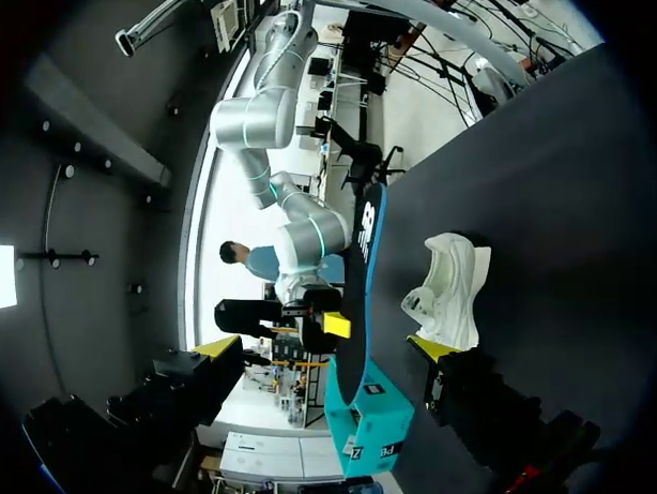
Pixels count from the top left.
Question: Work out which of the spot at pixel (x=139, y=284) and the insole located at (x=360, y=293) is closer to the camera.
Answer: the insole located at (x=360, y=293)

Question: How far back from the lens is the spot at pixel (x=324, y=221)?
Answer: 0.52 meters

Question: In this picture, how far from the camera is the spot at pixel (x=226, y=203)?
Answer: 3.18 meters

